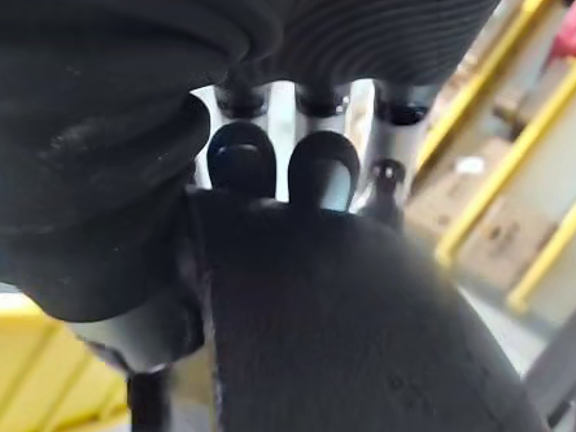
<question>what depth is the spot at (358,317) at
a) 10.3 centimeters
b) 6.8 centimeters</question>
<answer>b) 6.8 centimeters</answer>
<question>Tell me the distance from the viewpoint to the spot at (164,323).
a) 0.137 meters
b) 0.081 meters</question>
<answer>b) 0.081 meters</answer>
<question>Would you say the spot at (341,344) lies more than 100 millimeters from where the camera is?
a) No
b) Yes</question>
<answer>a) No</answer>
